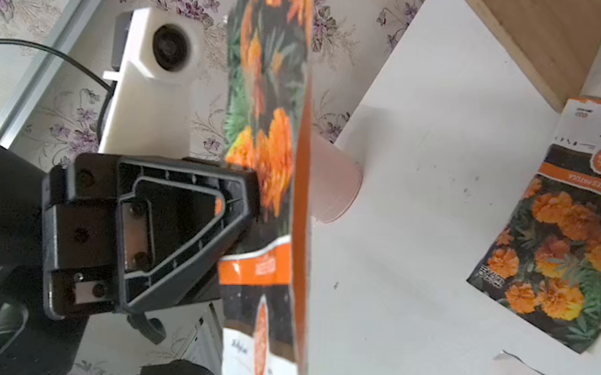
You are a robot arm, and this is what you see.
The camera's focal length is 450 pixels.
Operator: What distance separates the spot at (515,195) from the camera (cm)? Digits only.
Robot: 39.2
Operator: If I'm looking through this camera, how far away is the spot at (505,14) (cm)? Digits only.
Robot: 33.9
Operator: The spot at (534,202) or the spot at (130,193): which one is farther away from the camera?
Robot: spot at (534,202)
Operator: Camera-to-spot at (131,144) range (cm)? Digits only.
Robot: 20.8
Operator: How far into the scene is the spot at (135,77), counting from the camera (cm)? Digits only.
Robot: 21.0
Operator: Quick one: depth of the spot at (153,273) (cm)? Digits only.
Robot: 18.7
